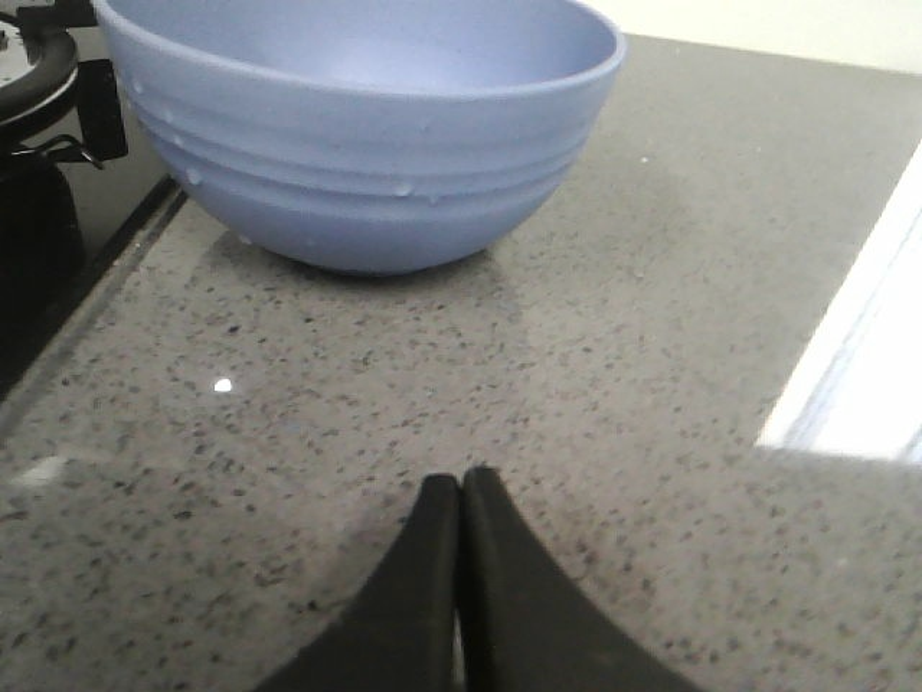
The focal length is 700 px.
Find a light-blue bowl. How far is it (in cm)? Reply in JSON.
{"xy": [363, 136], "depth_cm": 15.8}
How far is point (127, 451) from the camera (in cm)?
15.8
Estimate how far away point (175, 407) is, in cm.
17.1
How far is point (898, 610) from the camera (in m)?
0.15
